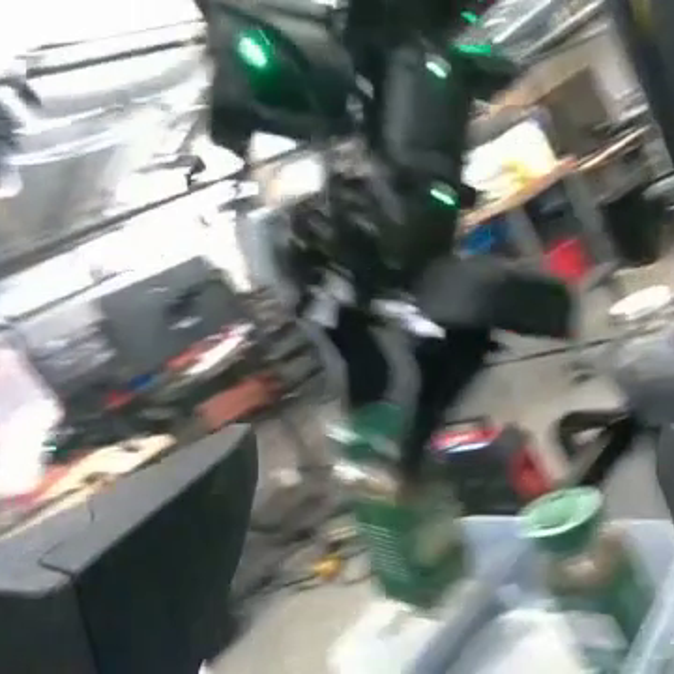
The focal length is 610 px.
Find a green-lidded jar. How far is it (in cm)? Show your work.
Location: (601, 592)
Edges: (555, 597), (633, 556)
Span in pixels = √((633 − 555)² + (597 − 556)²) = 88 px
True span ≈ 5.0 cm
Depth = focal length × true span / span in pixels = 610 × 5.0 / 88 = 34.7 cm
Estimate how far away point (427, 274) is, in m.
0.26
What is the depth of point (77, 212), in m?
4.18
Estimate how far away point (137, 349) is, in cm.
316.2
